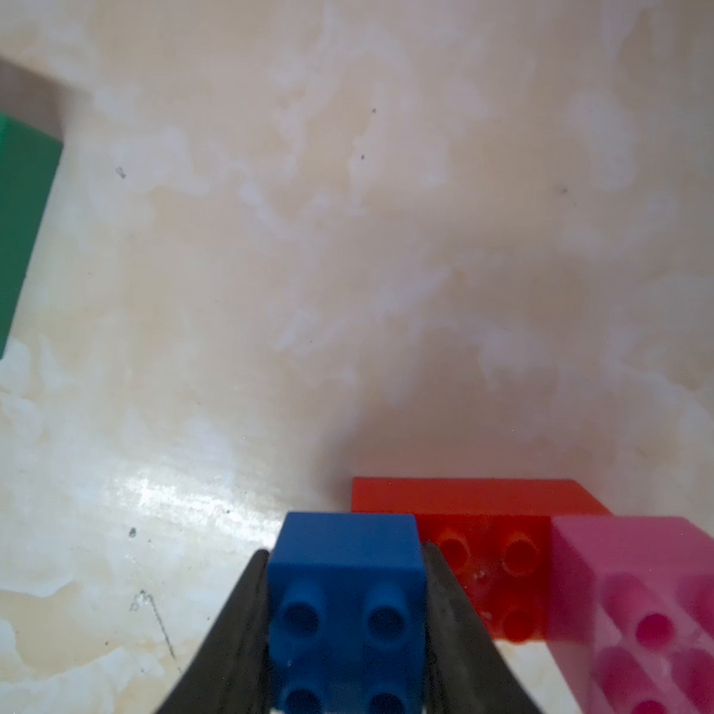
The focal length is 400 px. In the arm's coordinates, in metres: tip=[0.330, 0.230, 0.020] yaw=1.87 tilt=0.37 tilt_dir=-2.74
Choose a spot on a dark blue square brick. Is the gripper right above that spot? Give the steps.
Dark blue square brick: pixel (347, 611)
Going straight down, the gripper lands at: (351, 574)
Error right in the picture: about 0.000 m
Error up in the picture: about 0.006 m (as if seen from straight overhead; perspective puts the point's pixel below the landing spot)
Picture right, in the arm's axes = (cos(yaw), sin(yaw)) = (cos(1.87), sin(1.87)) = (-0.295, 0.956)
Picture up, in the arm's axes = (-sin(yaw), cos(yaw)) = (-0.956, -0.295)
Move = error right * picture right + error up * picture up = 0.000 * (-0.295, 0.956) + 0.006 * (-0.956, -0.295) = (-0.006, -0.002) m
Target = tip + move = (0.330, 0.230) + (-0.006, -0.002) = (0.324, 0.228) m
Distance to move = sqrt((-0.006)^2 + (-0.002)^2) = 0.006 m
Lined up (within 0.02 m)? 0.006 < 0.02, so yes
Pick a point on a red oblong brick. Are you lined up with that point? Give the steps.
Red oblong brick: pixel (476, 501)
Going straight down, the gripper lands at: (351, 574)
Error right in the picture: about 0.030 m
Error up in the picture: about 0.015 m
Picture right, in the arm's axes = (cos(yaw), sin(yaw)) = (cos(1.87), sin(1.87)) = (-0.295, 0.956)
Picture up, in the arm's axes = (-sin(yaw), cos(yaw)) = (-0.956, -0.295)
Move = error right * picture right + error up * picture up = 0.030 * (-0.295, 0.956) + 0.015 * (-0.956, -0.295) = (-0.023, 0.024) m
Target = tip + move = (0.330, 0.230) + (-0.023, 0.024) = (0.307, 0.254) m
Distance to move = sqrt((-0.023)^2 + 0.024^2) = 0.033 m
Lined up (within 0.02 m)? 0.033 >= 0.02, so no
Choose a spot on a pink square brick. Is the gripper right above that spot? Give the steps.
Pink square brick: pixel (657, 619)
Going straight down, the gripper lands at: (351, 574)
Error right in the picture: about 0.056 m
Error up in the picture: about 0.006 m (as if seen from straight overhead; perspective puts the point's pixel below the landing spot)
Picture right, in the arm's axes = (cos(yaw), sin(yaw)) = (cos(1.87), sin(1.87)) = (-0.295, 0.956)
Picture up, in the arm's axes = (-sin(yaw), cos(yaw)) = (-0.956, -0.295)
Move = error right * picture right + error up * picture up = 0.056 * (-0.295, 0.956) + 0.006 * (-0.956, -0.295) = (-0.022, 0.052) m
Target = tip + move = (0.330, 0.230) + (-0.022, 0.052) = (0.308, 0.282) m
Distance to move = sqrt((-0.022)^2 + 0.052^2) = 0.056 m
Lined up (within 0.02 m)? 0.056 >= 0.02, so no
